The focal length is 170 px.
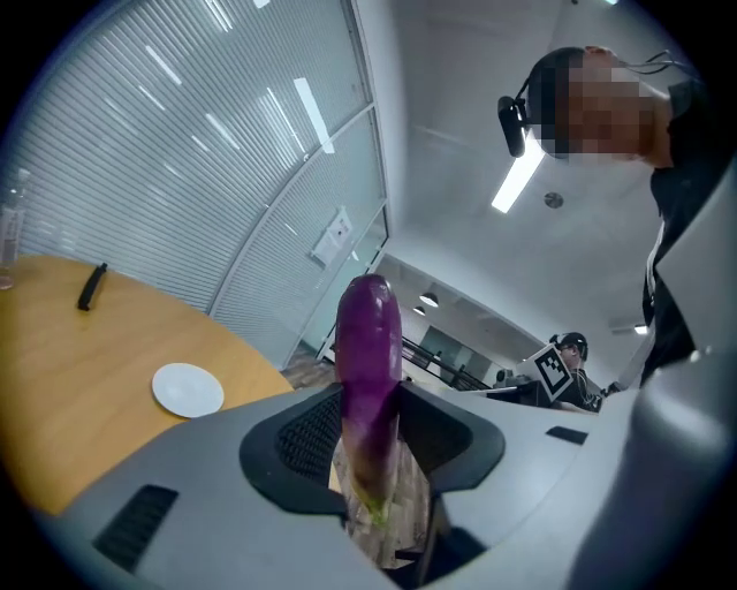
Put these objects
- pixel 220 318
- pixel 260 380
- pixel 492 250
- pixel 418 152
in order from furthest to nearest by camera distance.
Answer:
pixel 492 250 → pixel 418 152 → pixel 220 318 → pixel 260 380

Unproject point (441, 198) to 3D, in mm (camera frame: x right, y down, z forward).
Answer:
(1059, -1414, 2221)

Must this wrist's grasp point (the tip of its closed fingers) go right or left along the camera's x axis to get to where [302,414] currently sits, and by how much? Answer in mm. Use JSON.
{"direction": "left", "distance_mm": 37}

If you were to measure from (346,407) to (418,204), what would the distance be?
117.90 inches

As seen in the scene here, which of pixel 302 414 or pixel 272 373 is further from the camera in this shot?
pixel 272 373

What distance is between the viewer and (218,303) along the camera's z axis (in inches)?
30.50

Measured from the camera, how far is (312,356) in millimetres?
2526

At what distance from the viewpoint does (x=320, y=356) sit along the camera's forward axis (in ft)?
8.384

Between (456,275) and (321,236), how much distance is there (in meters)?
2.216

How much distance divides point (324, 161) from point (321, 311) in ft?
5.001

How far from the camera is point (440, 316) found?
167.82 inches

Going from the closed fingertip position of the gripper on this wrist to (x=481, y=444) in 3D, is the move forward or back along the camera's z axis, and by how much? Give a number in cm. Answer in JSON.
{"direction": "back", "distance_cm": 6.9}

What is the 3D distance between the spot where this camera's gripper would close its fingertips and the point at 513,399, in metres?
0.208

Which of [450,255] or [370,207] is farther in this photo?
[450,255]

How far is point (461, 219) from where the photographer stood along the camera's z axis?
233.3cm

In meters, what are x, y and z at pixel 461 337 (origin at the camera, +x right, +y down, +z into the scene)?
(2.424, 1.063, 4.182)

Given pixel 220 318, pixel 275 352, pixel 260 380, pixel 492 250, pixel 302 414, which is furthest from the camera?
pixel 492 250

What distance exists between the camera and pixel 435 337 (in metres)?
4.400

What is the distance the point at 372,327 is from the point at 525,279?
3.524 m

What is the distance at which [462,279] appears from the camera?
2604mm

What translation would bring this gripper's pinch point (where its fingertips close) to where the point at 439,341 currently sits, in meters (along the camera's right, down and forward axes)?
(1.874, 1.149, 4.251)

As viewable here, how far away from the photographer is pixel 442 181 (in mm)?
1972

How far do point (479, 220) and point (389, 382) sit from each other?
9.350ft

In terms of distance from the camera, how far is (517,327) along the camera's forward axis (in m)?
2.359

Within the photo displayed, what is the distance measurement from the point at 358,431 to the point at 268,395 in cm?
45.3

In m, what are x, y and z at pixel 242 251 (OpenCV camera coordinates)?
(-0.659, -0.234, 0.784)

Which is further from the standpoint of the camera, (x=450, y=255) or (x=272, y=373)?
(x=450, y=255)
